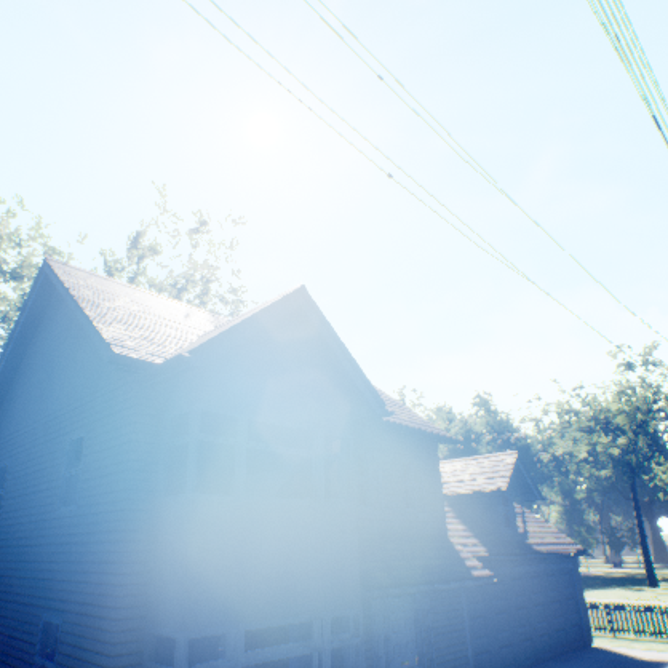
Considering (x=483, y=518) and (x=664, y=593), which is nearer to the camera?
(x=483, y=518)

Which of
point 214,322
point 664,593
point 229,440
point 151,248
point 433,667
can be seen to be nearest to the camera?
point 229,440

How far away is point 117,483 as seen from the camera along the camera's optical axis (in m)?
8.74

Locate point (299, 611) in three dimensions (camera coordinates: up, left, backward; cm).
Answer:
(-501, 63, -897)

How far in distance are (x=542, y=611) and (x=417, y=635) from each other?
788 centimetres

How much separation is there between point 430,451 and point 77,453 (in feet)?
37.2

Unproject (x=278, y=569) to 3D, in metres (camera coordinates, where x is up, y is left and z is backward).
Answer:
(-4.22, 1.00, -8.89)

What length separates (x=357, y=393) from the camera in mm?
11769

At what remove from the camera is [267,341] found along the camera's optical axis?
34.1 feet

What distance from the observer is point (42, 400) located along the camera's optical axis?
12679 mm

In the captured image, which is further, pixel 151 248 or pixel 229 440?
pixel 151 248

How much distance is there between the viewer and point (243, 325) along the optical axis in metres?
9.19

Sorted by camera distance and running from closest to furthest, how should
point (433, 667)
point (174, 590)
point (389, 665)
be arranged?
point (174, 590) → point (389, 665) → point (433, 667)

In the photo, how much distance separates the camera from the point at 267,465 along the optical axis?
1952cm

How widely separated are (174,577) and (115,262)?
30177 mm

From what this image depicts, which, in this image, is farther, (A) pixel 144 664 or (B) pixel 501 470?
(B) pixel 501 470

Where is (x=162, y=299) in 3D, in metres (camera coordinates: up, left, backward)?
(1.04, 5.45, -15.82)

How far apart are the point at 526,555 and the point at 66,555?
15232 millimetres

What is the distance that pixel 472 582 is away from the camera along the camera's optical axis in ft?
42.1

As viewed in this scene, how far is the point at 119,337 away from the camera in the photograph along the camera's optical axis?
9.66 meters

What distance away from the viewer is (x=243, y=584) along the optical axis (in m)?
8.28

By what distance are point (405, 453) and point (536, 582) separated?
27.7 ft

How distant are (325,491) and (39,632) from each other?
20.6 feet
